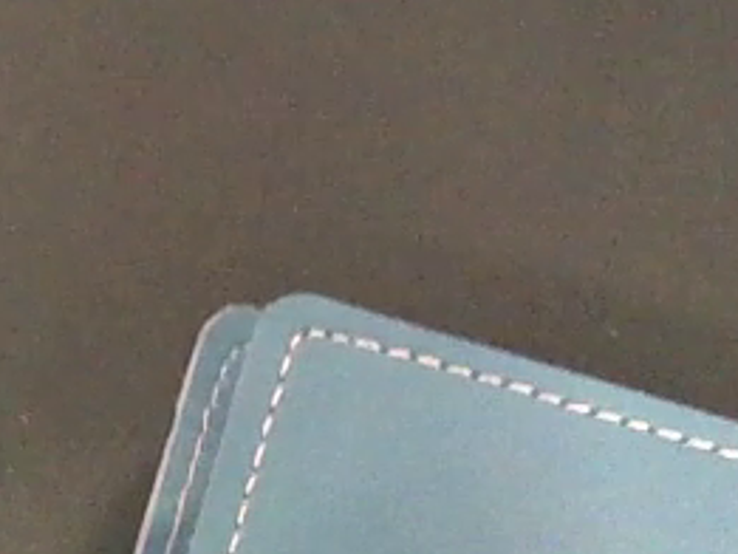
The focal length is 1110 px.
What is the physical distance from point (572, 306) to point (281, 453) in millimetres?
43

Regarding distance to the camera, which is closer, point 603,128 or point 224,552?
point 224,552

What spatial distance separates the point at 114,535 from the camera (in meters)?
0.125

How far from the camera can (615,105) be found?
0.461ft

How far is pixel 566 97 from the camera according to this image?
140 millimetres

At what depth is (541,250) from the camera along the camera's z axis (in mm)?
136

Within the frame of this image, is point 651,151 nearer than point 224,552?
No

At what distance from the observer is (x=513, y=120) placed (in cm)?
13.9

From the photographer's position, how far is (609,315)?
0.136 metres

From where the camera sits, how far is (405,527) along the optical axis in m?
0.110

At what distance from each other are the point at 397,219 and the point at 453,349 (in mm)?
26

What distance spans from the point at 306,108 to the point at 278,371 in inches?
1.51

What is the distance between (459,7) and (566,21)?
13mm

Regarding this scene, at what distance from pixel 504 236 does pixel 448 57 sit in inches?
0.89

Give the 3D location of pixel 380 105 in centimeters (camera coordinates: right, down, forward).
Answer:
(0.1, -2.0, 13.7)

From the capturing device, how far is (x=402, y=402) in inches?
4.41

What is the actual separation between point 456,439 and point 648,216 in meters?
0.043

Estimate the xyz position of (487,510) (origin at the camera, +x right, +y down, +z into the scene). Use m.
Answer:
(0.012, 0.023, 0.111)

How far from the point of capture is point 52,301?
0.128m

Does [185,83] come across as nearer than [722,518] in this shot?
No

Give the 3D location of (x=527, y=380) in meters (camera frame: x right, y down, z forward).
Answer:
(0.015, 0.010, 0.114)
